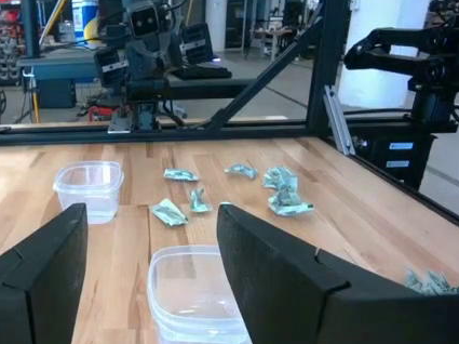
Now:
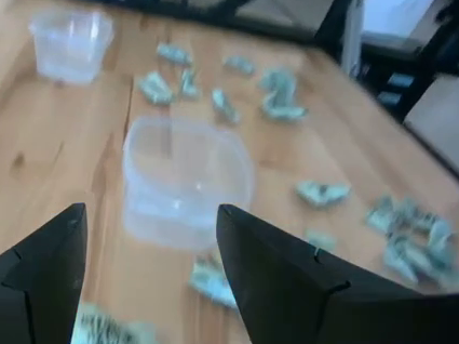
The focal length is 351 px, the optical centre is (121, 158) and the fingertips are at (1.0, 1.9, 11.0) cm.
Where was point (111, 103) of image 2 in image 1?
[133, 234]
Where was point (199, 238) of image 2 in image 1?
out of view
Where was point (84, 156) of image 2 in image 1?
[117, 292]
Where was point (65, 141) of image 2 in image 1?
[98, 281]
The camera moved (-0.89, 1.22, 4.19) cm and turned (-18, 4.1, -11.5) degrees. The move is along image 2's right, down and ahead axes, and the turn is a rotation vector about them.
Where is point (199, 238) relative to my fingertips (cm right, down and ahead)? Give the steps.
In image 1: out of view, so can't triangulate
Depth by eye ≈ 21.1 cm
Right of the camera = (x − centre x) × depth / focal length = (199 − 121) × 21.1 / 351 = 4.7 cm
Down from the camera = (y − centre y) × depth / focal length = (238 − 158) × 21.1 / 351 = 4.8 cm
From the fingertips = (right, down, depth) − fingertips = (4.7, 4.8, 21.1) − (1.0, 1.9, 11.0) = (3.7, 2.9, 10.1) cm
Between the fingers? no
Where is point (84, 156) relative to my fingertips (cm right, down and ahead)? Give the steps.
In image 1: (117, 292)
Lens distortion: small, but the parallax is too slight for a reliable depth
Depth by eye ≈ 24.6 cm
Right of the camera = (x − centre x) × depth / focal length = (84 − 121) × 24.6 / 351 = -2.6 cm
Down from the camera = (y − centre y) × depth / focal length = (156 − 158) × 24.6 / 351 = -0.1 cm
From the fingertips = (right, down, depth) − fingertips = (-2.6, -0.1, 24.6) − (1.0, 1.9, 11.0) = (-3.6, -2.0, 13.6) cm
Between the fingers? no
